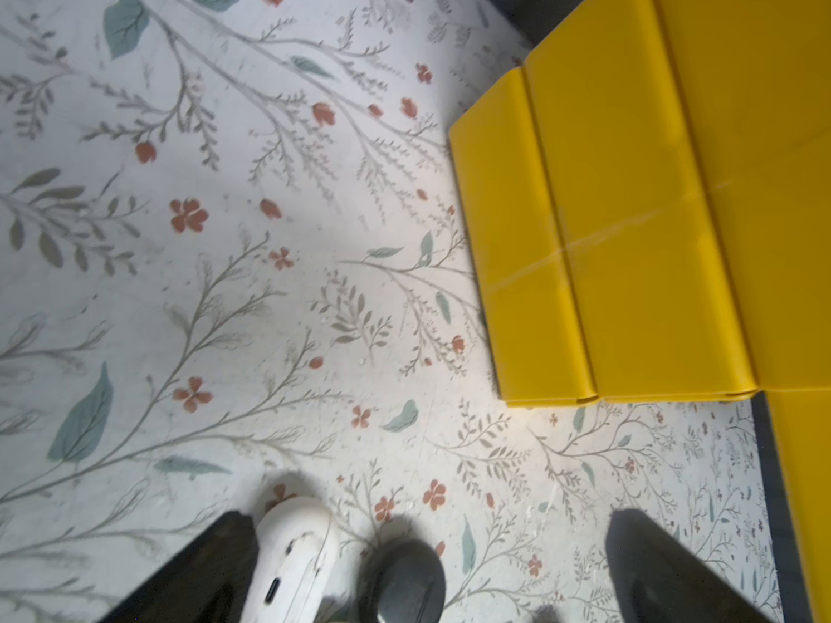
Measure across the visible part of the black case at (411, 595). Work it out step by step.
Physical span: about 4.6 cm
Endpoints: (358, 589), (444, 600)
Span in the image = sqrt((444 - 358)^2 + (600 - 589)^2) = 87 px
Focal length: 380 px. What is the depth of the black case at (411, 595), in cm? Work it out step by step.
Distance from the camera = focal length * physical span / span in the image = 380 * 4.6 / 87 = 20.1 cm
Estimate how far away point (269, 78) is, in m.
0.218
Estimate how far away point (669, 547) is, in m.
0.077
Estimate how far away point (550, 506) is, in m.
0.289
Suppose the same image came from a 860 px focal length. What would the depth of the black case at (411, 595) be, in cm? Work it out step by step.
Distance from the camera = focal length * physical span / span in the image = 860 * 4.6 / 87 = 45.5 cm
